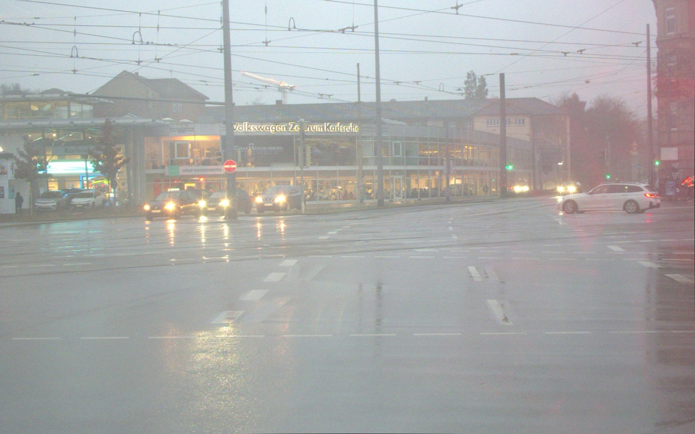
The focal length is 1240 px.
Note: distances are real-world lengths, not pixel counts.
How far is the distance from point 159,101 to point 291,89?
6.47 m

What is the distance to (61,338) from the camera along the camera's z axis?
13104 millimetres

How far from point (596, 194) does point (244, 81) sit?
17090 millimetres

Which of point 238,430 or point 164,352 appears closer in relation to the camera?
point 238,430

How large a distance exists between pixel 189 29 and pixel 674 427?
5012 cm

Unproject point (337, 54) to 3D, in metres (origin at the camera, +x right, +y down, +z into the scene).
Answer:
(-0.36, -7.23, 56.94)

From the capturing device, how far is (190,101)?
187 ft

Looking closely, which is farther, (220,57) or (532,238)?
(220,57)

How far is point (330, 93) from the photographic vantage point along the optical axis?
57.4m

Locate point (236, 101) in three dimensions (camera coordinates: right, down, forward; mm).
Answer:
(-5009, -5100, 57003)

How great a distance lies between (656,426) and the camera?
8.15 meters

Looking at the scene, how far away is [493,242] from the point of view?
29807 millimetres

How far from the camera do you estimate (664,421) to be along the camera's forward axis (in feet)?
27.2

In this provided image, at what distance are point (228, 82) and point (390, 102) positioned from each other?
2321 centimetres

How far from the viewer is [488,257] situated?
2520 cm

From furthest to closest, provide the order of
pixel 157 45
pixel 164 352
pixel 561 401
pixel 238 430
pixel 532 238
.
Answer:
pixel 157 45 → pixel 532 238 → pixel 164 352 → pixel 561 401 → pixel 238 430

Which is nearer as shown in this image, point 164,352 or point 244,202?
point 164,352

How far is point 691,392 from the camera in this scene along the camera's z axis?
30.9ft

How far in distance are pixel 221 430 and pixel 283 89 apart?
1963 inches

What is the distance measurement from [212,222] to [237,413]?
4878 centimetres

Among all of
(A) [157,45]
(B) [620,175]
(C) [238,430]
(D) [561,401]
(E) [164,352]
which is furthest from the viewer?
(B) [620,175]

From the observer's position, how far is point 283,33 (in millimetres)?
56577

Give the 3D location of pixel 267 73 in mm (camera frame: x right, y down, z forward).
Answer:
(-3555, -6340, 56965)
